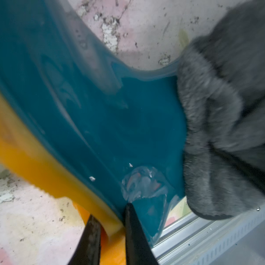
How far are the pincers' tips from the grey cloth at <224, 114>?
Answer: 9.0 cm
